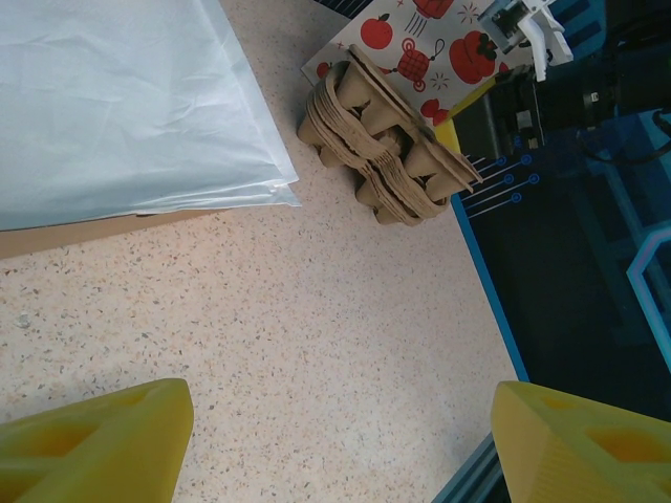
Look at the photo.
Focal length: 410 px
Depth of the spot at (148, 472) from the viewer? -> Around 7.5 centimeters
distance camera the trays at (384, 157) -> Around 46.5 centimeters
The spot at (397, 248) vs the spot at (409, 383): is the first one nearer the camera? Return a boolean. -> False
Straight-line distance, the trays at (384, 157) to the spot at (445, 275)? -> Around 25.0 centimeters
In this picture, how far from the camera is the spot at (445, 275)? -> Around 63.5 centimeters
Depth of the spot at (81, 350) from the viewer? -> Around 26.2 centimeters
